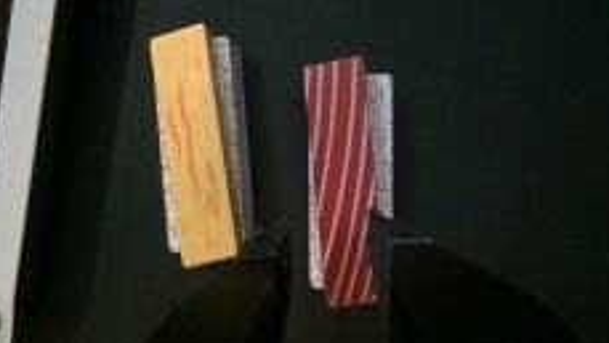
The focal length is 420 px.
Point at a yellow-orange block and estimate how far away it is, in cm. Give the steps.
Pixel: (182, 59)
Edge pixels: (167, 149), (222, 141)
Apparent span = sqrt((222 - 167)^2 + (149 - 141)^2) = 56 px
True span: about 2.4 cm
Depth = focal length * true span / apparent span = 420 * 2.4 / 56 = 18.0 cm
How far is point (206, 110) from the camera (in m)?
0.18
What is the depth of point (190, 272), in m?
0.21
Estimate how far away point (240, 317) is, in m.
0.09
